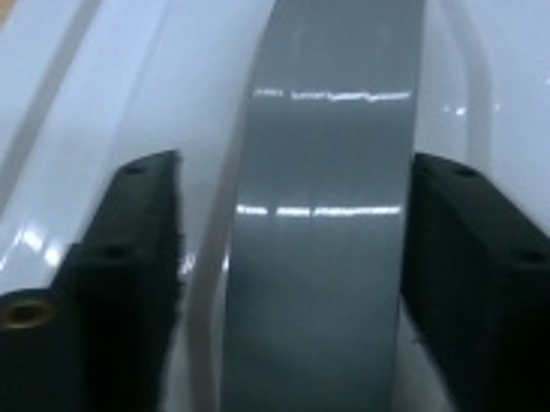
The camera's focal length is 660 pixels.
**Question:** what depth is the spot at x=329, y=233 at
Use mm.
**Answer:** The depth is 80 millimeters.

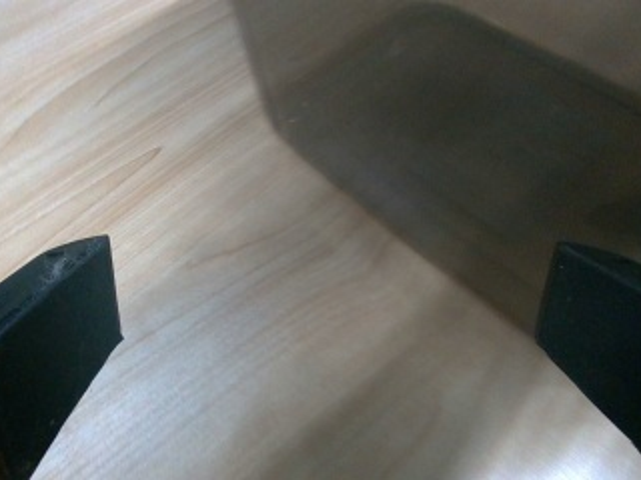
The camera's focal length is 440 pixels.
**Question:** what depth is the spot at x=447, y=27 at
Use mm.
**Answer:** The depth is 228 millimeters.

